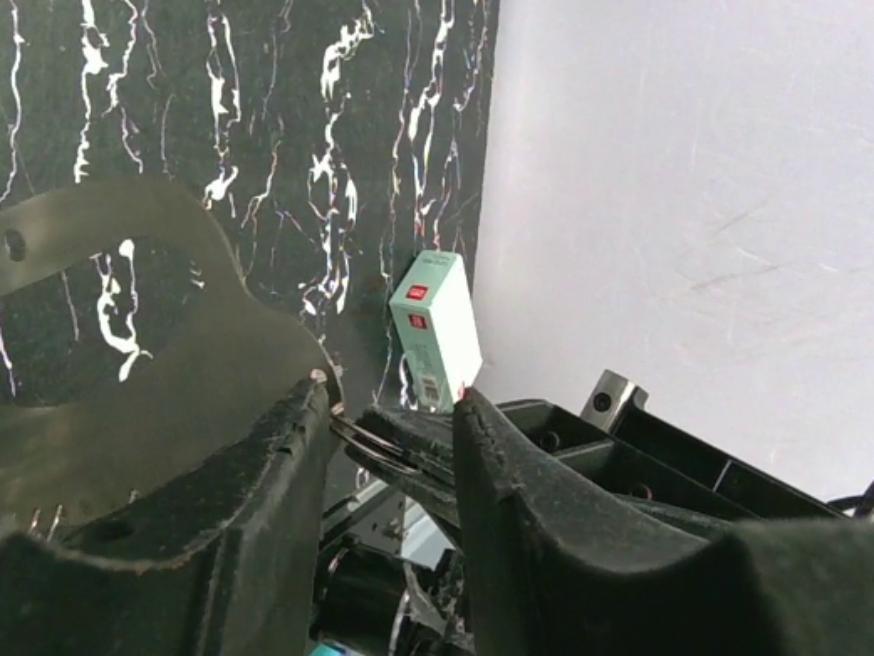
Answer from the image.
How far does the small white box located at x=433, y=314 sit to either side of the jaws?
Right 0.026 m.
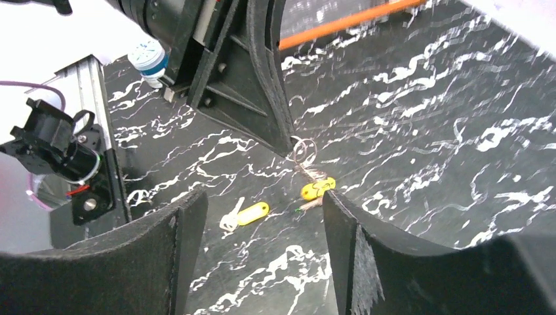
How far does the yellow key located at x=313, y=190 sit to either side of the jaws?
Right 0.058 m.
